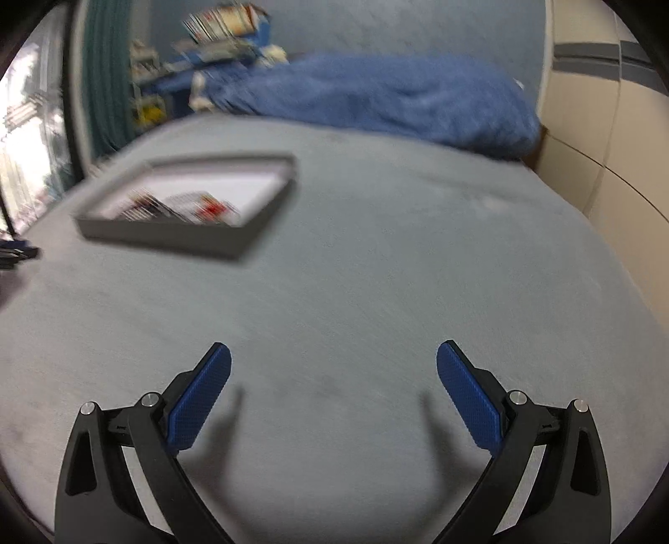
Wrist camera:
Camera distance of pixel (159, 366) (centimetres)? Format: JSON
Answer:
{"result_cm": 12.7}
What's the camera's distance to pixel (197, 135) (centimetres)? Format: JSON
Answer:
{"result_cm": 63.0}
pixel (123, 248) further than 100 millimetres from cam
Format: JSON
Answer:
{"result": true}
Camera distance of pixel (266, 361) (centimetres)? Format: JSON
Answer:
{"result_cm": 14.0}
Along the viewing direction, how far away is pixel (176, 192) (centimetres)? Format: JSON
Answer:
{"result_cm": 31.0}
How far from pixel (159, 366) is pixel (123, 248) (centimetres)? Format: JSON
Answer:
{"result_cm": 17.2}
